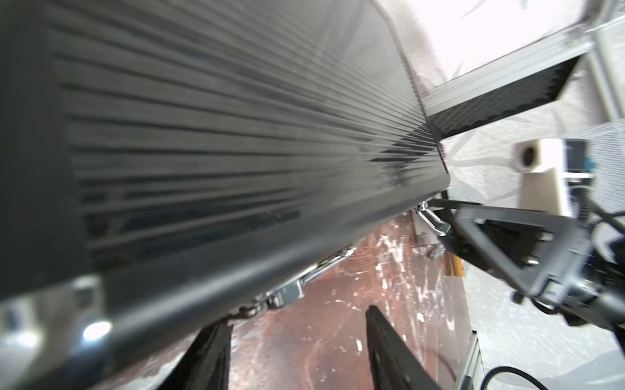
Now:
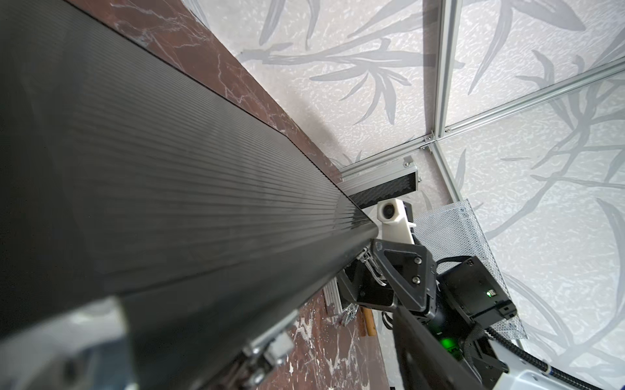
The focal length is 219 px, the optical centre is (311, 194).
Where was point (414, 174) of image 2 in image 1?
[574, 62]
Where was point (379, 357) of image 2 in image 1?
[463, 299]
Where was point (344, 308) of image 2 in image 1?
[436, 240]
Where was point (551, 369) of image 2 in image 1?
out of view
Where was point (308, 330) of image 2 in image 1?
[399, 253]
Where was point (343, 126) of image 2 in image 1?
[444, 23]
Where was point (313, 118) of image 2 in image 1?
[405, 14]
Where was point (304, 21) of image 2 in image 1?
out of view
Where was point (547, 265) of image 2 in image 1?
out of view
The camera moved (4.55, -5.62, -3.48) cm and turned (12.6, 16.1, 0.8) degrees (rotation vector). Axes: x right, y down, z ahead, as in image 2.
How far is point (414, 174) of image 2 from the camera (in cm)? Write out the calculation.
In image 1: (574, 62)
Lens distortion: small, but non-square pixels can throw off triangulation
Depth ≈ 44.8 cm
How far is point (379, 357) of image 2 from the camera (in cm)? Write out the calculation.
In image 1: (463, 299)
Lens distortion: small, but non-square pixels can throw off triangulation
Depth ≈ 66.4 cm
